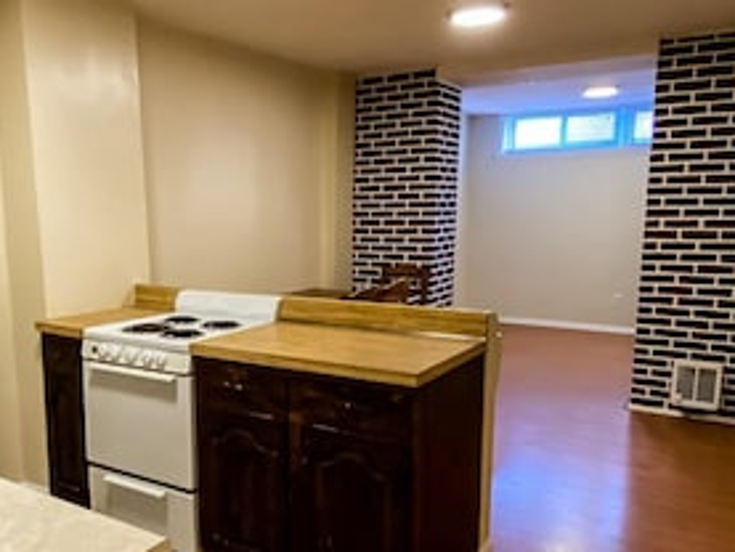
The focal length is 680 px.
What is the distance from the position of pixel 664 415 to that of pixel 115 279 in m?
3.54

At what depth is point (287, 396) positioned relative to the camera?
7.32 feet

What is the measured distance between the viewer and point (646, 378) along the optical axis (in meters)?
4.74

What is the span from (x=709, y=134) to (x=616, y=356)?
100 inches

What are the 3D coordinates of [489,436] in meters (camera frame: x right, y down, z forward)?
(0.43, 0.60, 2.60)

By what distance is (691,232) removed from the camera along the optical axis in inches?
177

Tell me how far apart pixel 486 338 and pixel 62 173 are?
74.4 inches

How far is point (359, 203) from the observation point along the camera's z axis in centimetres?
540

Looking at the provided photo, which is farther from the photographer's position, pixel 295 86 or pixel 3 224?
pixel 295 86

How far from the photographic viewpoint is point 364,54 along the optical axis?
15.0ft

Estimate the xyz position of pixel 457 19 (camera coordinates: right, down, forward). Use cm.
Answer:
(43, -131, 374)

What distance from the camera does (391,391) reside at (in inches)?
80.8

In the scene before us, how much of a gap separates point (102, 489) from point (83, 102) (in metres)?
1.68

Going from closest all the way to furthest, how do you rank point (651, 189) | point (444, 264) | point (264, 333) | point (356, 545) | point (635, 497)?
1. point (356, 545)
2. point (264, 333)
3. point (635, 497)
4. point (651, 189)
5. point (444, 264)

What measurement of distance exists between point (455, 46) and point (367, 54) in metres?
0.56

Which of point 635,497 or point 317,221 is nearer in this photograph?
point 635,497

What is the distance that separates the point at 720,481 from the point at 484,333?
6.46ft

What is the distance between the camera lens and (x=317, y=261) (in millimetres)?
5336

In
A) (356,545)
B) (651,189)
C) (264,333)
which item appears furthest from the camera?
(651,189)

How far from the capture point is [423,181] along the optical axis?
17.0 feet

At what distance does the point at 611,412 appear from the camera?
4.75 metres

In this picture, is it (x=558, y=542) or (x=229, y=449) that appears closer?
(x=229, y=449)

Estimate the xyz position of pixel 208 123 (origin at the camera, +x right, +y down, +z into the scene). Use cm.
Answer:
(-99, -91, 408)
